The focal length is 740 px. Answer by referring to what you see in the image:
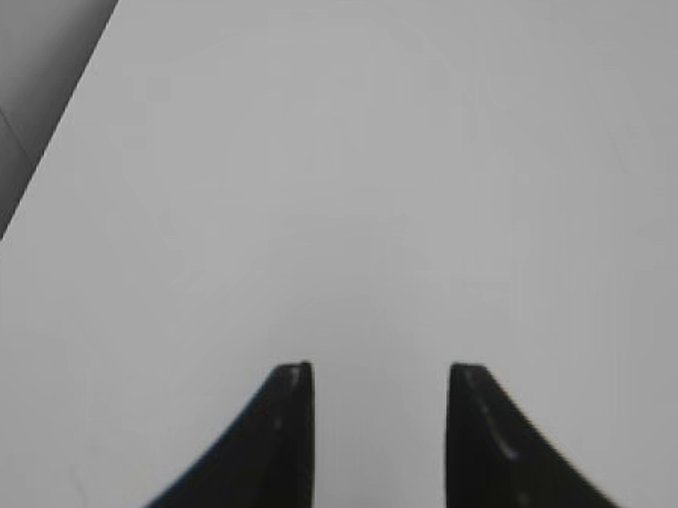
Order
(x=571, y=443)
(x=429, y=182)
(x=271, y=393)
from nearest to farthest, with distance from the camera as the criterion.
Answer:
(x=271, y=393)
(x=571, y=443)
(x=429, y=182)

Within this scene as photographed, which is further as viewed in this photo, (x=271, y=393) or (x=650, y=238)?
(x=650, y=238)

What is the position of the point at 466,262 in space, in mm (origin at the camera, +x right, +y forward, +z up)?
(73, 424, -5)

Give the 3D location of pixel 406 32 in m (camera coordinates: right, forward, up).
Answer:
(0.053, 0.573, 0.173)

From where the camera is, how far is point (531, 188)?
457 millimetres

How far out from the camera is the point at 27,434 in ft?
1.228

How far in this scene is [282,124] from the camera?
1.680 ft

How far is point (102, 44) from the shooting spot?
0.590 m

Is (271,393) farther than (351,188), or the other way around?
(351,188)

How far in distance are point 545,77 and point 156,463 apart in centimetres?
36.4

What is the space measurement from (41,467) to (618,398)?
10.91 inches

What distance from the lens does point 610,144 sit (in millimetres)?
477

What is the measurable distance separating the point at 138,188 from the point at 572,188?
274mm

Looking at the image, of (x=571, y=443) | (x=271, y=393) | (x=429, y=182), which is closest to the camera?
(x=271, y=393)

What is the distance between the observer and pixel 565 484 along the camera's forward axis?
0.274 ft

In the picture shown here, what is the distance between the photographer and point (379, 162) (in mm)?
481

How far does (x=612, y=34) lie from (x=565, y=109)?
0.331 ft

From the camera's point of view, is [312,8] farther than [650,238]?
Yes

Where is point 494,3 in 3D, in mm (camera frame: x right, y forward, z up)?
(125, 590, 202)

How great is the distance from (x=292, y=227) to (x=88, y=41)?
0.306 m

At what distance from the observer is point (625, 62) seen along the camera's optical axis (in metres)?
0.532

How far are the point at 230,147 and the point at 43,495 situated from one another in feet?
0.794

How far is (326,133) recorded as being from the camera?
503 millimetres
